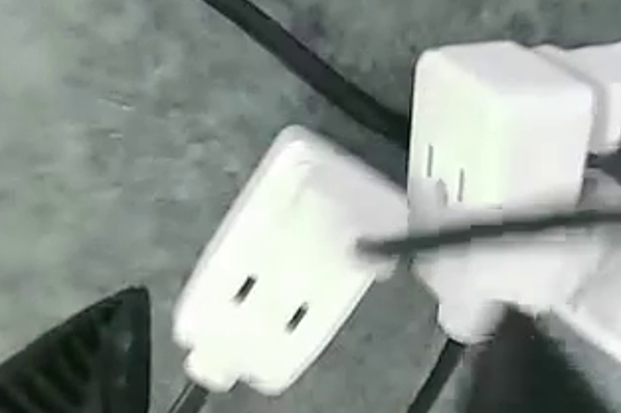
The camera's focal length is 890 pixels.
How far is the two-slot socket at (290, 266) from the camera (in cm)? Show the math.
Actual size ≈ 5.8 cm
Endpoints: (208, 391), (360, 162)
Size in pixels = √((360 − 208)² + (391 − 162)²) = 275 px
Depth = focal length × actual size ÷ size in pixels = 890 × 5.8 ÷ 275 = 18.8 cm
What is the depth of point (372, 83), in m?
0.18
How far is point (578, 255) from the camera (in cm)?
16.1
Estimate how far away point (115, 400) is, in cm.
11.1
